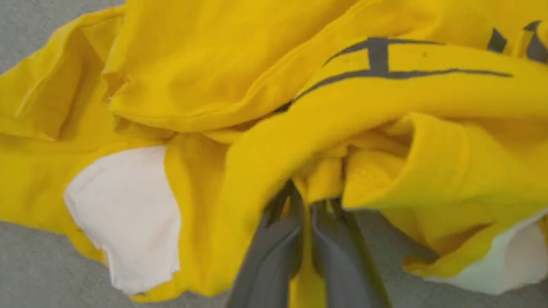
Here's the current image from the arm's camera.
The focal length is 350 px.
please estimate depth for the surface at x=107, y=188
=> 0.153 m
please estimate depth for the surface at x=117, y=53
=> 0.142 m
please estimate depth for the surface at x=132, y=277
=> 0.150 m
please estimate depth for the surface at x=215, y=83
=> 0.134 m
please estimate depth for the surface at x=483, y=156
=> 0.079 m
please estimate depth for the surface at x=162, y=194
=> 0.145 m
